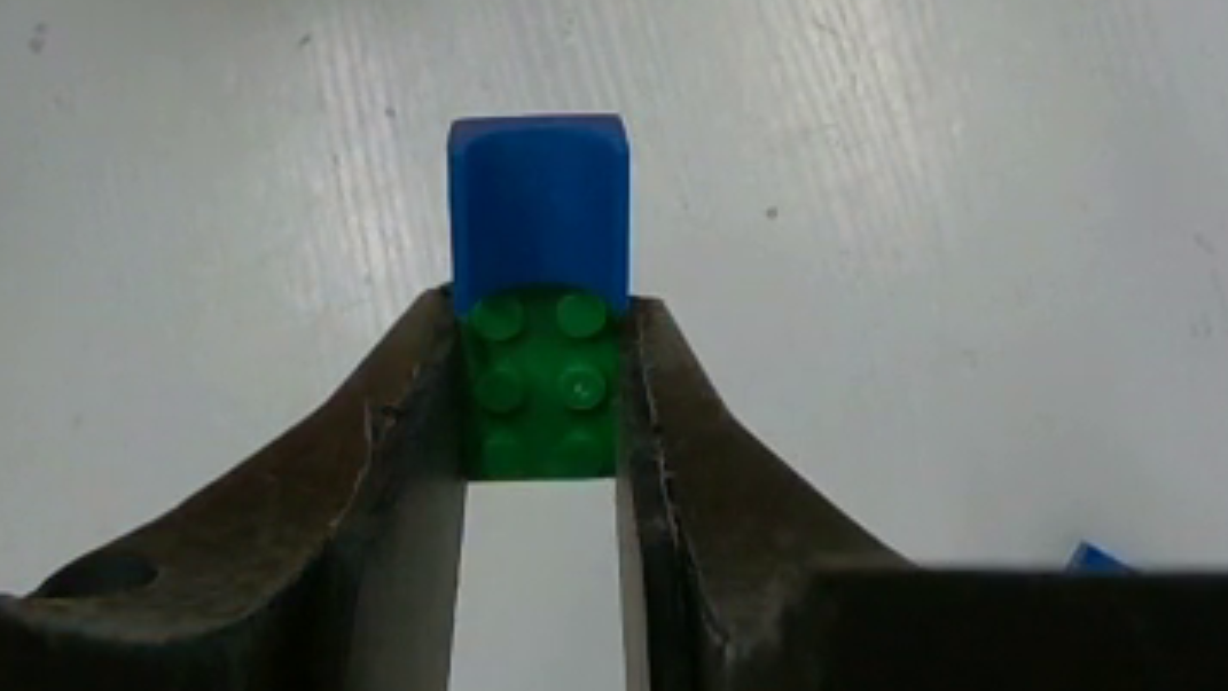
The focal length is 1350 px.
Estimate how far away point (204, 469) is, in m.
0.373
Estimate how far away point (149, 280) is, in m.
0.384
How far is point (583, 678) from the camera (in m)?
0.032
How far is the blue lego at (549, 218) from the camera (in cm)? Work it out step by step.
Physical size ≈ 1.6 cm
Endpoints: (452, 218), (627, 218)
Size in pixels = 627 - 452 = 175 px
Depth = focal length * physical size / size in pixels = 1350 * 1.6 / 175 = 12.3 cm
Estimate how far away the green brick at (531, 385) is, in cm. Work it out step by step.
Physical size ≈ 1.3 cm
Endpoints: (469, 385), (617, 385)
Size in pixels = 617 - 469 = 148 px
Depth = focal length * physical size / size in pixels = 1350 * 1.3 / 148 = 11.9 cm
